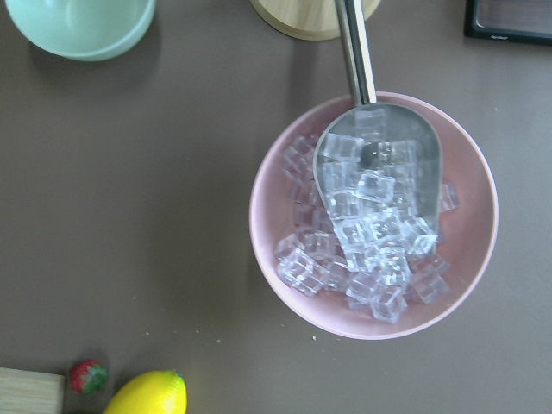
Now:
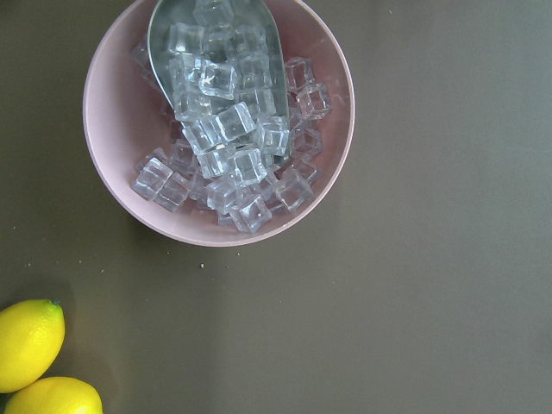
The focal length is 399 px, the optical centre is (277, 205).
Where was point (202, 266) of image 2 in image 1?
[314, 338]
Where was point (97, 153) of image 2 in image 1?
[259, 250]
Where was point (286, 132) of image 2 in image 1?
[435, 236]
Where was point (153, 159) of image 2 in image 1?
[297, 250]
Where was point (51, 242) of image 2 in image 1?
[170, 312]
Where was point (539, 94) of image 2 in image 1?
out of view
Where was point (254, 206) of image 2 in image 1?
[394, 299]
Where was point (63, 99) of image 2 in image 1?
[187, 176]
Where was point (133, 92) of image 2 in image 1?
[275, 184]
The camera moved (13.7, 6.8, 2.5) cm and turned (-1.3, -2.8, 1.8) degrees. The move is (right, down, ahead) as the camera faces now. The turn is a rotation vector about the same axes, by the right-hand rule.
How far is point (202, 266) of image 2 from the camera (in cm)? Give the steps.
In image 1: (314, 338)
Lens distortion: small
With the camera's turn undone = (314, 338) rotated by (1.3, 2.8, -1.8) degrees = (337, 327)
Shift in x = 337 - 202 = 135 px
Pixels from centre = 337 - 277 = 60 px
Depth = (focal length * move right - pixels from centre * move ahead) / shift = (399 * 13.7 - 60 * 2.5) / 135 = (5466.3 - 150) / 135 = 5316.3 / 135 = 39.4 cm
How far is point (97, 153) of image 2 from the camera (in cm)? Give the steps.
In image 1: (259, 250)
Lens distortion: small
With the camera's turn undone = (259, 250) rotated by (1.3, 2.8, -1.8) degrees = (280, 241)
Shift in x = 280 - 97 = 183 px
Pixels from centre = 280 - 277 = 3 px
Depth = (focal length * move right - pixels from centre * move ahead) / shift = (399 * 13.7 - 3 * 2.5) / 183 = (5466.3 - 7.5) / 183 = 5458.8 / 183 = 29.8 cm
